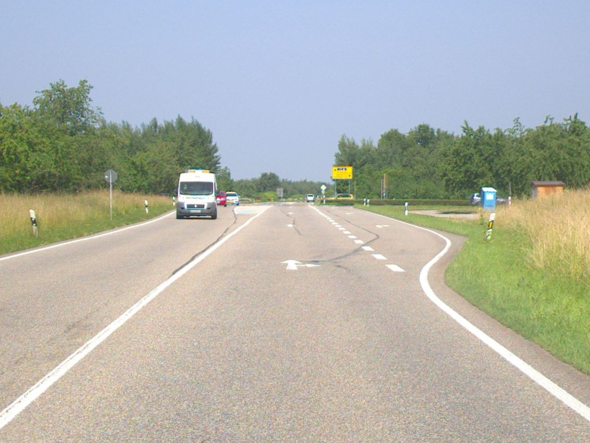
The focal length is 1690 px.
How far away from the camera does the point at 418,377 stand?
13.9 m

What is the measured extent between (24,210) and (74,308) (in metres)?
31.3

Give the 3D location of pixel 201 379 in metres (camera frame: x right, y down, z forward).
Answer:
(-0.76, 1.27, 13.69)

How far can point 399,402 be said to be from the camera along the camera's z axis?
12.3 m

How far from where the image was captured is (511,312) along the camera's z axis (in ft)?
69.4

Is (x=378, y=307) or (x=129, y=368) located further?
(x=378, y=307)

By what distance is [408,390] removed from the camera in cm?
1306

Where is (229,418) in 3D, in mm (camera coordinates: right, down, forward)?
(-442, 1317, 11403)

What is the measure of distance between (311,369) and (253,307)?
24.2 feet

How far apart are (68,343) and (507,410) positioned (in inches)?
226

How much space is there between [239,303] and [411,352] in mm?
6516

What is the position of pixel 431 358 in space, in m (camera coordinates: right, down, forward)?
(1.27, 1.25, 15.61)

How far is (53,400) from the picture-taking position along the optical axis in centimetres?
1214

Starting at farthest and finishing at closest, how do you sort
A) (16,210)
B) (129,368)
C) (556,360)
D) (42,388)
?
(16,210)
(556,360)
(129,368)
(42,388)

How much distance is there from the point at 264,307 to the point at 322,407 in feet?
32.6

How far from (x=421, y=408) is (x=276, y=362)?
3.14 m

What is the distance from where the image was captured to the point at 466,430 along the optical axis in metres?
10.9

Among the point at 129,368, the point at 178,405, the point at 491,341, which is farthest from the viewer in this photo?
the point at 491,341

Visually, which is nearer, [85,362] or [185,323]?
[85,362]

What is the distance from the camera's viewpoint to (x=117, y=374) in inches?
548

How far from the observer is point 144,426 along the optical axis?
1091 centimetres

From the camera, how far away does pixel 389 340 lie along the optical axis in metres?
17.4

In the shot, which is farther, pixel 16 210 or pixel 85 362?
pixel 16 210
